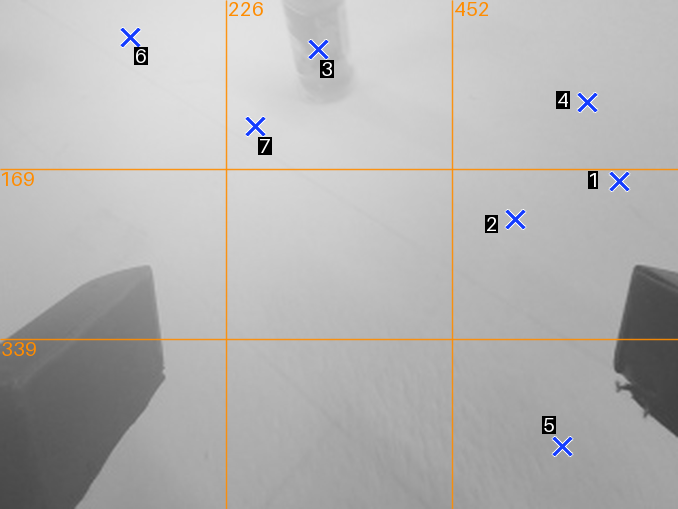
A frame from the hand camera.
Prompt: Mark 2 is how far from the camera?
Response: 0.241 m

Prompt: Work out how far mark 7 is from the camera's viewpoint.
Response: 0.308 m

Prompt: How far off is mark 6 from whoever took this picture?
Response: 0.393 m

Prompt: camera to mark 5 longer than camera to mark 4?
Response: no

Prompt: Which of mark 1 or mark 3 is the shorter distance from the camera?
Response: mark 1

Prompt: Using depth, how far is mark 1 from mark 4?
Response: 0.067 m

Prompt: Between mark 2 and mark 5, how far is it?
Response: 0.113 m

